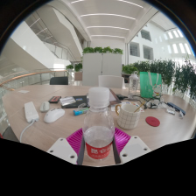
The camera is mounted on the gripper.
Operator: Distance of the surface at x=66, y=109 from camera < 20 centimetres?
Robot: No
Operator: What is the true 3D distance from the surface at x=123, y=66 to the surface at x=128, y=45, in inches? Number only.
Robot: 206.4
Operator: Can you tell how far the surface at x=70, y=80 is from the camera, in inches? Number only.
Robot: 146.2
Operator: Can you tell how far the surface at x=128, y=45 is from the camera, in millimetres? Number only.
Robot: 5758
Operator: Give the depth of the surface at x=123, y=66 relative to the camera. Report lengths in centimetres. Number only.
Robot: 273.3
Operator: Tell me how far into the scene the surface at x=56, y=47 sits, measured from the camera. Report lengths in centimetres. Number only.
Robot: 324.2
